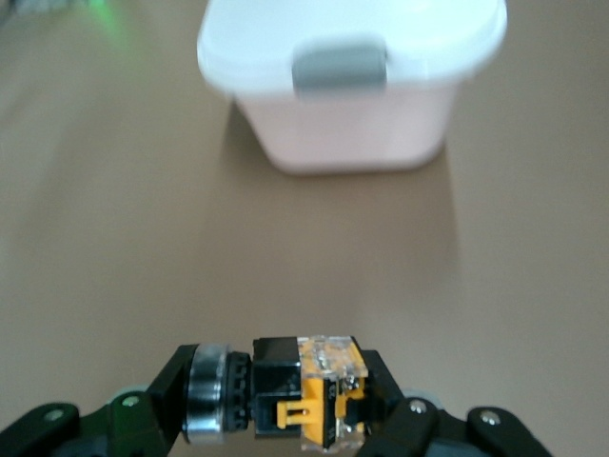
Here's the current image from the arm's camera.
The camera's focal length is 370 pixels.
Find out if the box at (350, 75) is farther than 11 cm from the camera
yep
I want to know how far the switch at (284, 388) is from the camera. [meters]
around 0.125 m
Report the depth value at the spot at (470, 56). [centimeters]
around 25.0 cm
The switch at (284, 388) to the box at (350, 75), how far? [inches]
around 8.2 in
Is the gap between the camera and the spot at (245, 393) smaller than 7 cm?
nope
